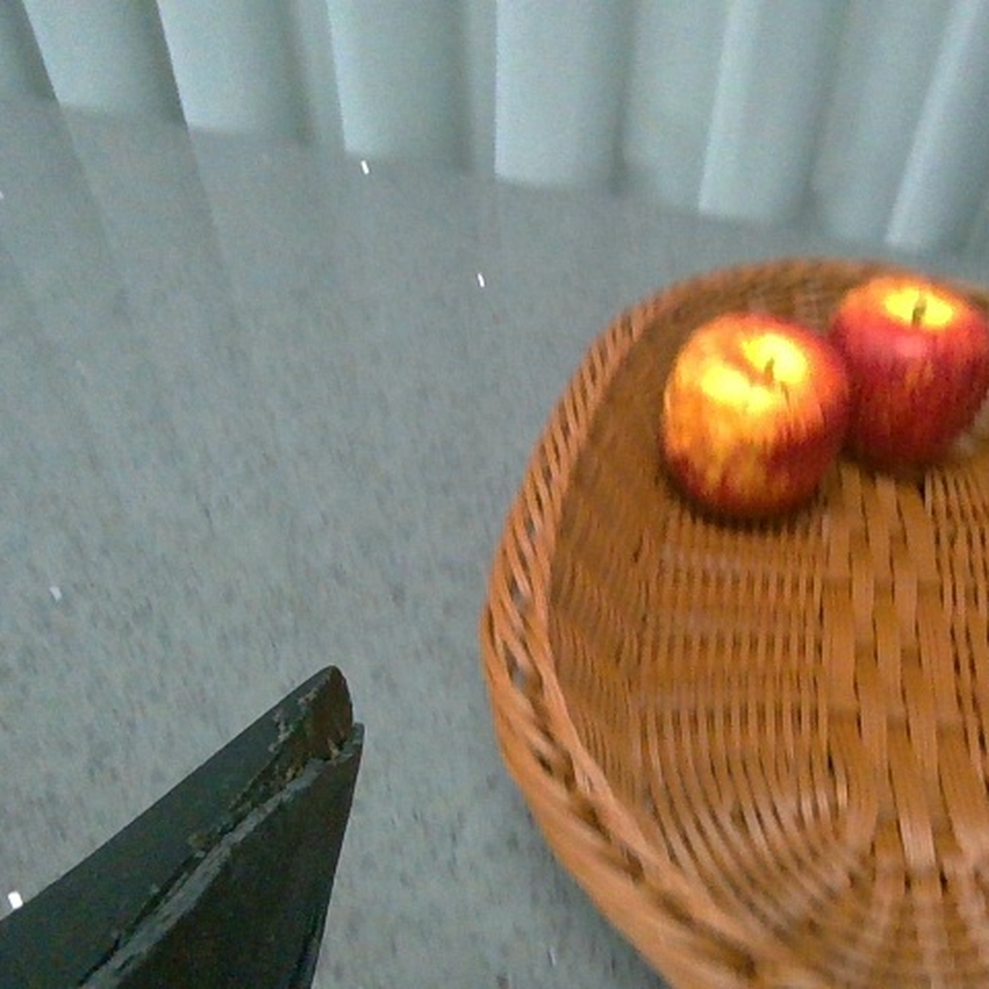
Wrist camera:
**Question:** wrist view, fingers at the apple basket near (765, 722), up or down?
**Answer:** Down.

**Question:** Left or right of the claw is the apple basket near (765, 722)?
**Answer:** Right.

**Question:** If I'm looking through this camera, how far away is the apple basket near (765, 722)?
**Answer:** About 24.7 centimeters.

